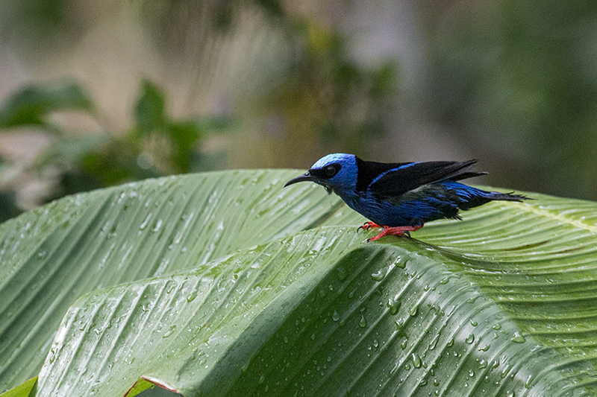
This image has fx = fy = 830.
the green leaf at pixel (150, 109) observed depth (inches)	29.4
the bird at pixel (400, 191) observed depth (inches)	15.0
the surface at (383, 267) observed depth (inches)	13.4
